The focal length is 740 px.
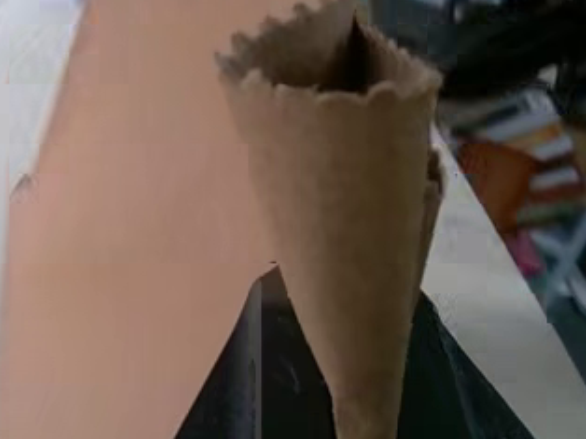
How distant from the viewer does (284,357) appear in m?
0.069

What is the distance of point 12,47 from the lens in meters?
0.530

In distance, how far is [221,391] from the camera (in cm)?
6.7

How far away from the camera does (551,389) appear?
36.1 centimetres

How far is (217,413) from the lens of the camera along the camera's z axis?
65 millimetres

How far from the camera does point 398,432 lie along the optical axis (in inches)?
2.46

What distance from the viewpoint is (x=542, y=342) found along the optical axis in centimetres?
38.8

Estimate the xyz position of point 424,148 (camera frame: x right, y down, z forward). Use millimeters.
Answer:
(10, -6, 59)

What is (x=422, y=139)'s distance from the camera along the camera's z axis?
59mm

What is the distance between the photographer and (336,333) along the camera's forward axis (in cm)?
5.9
